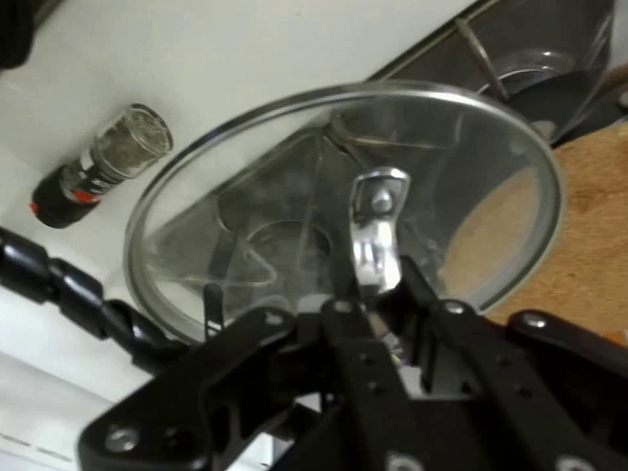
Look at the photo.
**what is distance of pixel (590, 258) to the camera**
27.9 cm

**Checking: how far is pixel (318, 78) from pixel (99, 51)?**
15.1 cm

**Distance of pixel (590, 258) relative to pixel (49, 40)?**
36.0 cm

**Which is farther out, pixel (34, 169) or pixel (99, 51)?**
pixel (34, 169)

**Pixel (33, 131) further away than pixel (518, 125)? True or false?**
true

